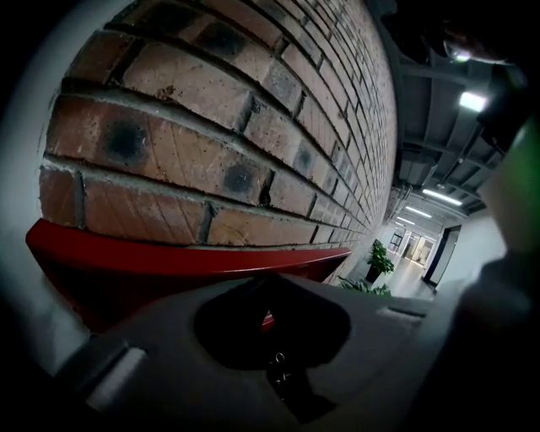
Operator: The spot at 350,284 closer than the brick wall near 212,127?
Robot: No
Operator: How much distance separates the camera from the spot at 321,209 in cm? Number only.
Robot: 27.0
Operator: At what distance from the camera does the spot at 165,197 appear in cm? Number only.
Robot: 9.2
